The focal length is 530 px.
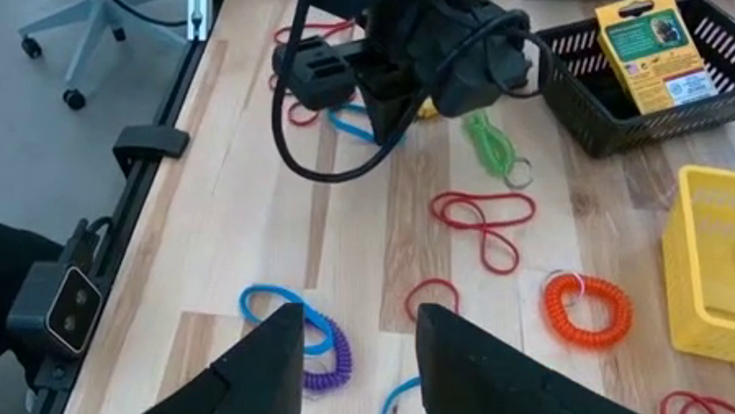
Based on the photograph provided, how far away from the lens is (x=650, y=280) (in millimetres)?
371

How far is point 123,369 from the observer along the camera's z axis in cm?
31.7

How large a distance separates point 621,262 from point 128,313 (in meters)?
0.34

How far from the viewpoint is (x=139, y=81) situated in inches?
70.29

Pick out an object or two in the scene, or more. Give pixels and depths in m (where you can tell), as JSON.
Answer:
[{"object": "purple spiral coil", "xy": [329, 357], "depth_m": 0.327}, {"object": "black mesh bin", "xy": [617, 133]}, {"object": "orange spiral coil", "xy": [586, 311], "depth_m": 0.355}]

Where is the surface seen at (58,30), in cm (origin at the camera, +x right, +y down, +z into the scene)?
(-119.4, -68.4, 196.2)

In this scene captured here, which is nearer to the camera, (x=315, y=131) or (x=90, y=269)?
(x=90, y=269)

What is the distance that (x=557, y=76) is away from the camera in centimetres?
44.0

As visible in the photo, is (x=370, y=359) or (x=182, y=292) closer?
(x=370, y=359)

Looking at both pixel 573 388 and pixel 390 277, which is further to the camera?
pixel 390 277

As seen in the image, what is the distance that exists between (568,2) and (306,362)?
455 mm

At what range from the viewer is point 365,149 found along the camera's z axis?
43.9 centimetres

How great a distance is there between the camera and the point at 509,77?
0.33m

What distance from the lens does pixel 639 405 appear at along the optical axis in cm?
31.9

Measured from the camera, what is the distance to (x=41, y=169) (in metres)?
1.53

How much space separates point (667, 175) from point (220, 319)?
34.8cm

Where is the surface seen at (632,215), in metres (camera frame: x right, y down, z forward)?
(0.189, 0.007, 0.405)

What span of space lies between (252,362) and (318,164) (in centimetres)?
35.9
